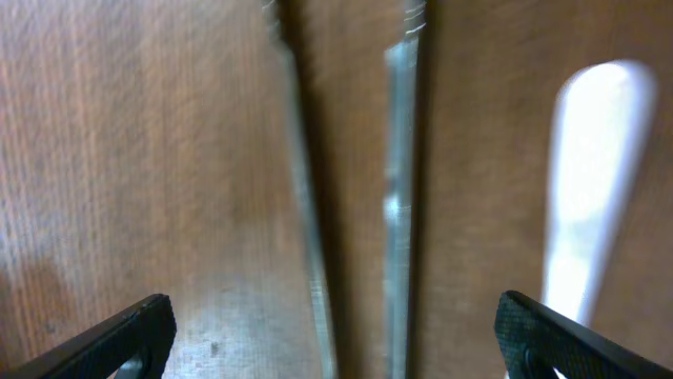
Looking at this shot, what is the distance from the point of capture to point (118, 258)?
12.3 cm

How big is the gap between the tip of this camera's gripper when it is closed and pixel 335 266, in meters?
0.027

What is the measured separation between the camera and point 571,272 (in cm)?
11.8

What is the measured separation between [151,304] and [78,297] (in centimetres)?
6.8

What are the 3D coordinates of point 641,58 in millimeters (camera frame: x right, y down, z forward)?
(90, -39, 100)

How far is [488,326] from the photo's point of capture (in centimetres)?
12.5

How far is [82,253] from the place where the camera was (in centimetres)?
12.3

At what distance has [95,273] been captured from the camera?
125 mm

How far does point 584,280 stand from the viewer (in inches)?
4.67

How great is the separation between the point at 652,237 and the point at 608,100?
0.050 meters

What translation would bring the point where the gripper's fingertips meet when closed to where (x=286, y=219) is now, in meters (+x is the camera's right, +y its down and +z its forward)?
(-0.016, -0.024, 0.022)

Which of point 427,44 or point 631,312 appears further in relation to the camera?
point 631,312

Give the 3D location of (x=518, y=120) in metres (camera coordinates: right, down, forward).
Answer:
(0.056, -0.022, 0.105)

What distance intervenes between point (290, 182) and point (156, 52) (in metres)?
0.057

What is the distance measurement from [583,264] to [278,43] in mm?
125

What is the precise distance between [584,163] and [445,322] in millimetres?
71

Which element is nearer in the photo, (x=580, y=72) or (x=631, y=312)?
(x=580, y=72)

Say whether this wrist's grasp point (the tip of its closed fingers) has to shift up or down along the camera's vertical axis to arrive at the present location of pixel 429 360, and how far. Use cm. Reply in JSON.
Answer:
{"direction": "down", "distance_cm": 3.1}

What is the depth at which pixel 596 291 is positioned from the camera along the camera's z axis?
0.392 ft

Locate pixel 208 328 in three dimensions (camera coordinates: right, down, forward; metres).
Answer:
(-0.049, 0.053, 0.130)

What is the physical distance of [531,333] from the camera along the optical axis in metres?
0.079

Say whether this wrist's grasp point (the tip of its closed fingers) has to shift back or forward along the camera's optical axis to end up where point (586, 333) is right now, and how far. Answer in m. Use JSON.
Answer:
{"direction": "back", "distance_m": 0.028}

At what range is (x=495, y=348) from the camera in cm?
12.8

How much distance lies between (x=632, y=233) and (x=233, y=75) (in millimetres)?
141
